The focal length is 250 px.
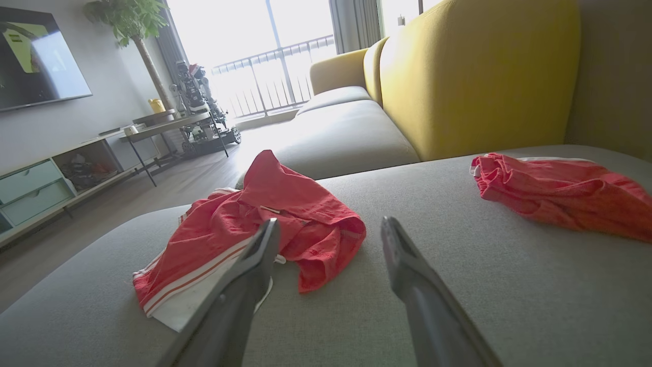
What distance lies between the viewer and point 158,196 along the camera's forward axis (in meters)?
1.804

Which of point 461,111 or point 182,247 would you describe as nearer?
point 182,247

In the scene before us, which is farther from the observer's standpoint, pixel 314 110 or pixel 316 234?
pixel 314 110

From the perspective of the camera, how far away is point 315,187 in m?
0.368

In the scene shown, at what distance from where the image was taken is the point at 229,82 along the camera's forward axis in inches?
134.92

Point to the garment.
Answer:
(254, 229)

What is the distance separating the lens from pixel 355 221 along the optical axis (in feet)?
0.958

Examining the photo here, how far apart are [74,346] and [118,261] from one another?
15.8 cm

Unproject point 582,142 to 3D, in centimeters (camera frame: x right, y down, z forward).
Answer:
(55.4, -8.7, 52.5)

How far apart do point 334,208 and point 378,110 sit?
3.014 feet

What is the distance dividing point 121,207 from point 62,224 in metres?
0.472

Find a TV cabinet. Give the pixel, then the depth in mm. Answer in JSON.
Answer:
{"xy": [46, 183], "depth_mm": 1570}

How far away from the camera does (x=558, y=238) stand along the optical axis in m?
0.248

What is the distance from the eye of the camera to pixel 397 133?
0.806 meters

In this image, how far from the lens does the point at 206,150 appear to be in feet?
8.728

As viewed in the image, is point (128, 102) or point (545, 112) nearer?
point (545, 112)

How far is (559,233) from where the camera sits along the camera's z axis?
0.830ft

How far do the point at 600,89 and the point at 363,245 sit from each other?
0.588 meters

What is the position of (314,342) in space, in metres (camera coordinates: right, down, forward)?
(-0.011, 0.136, 0.213)
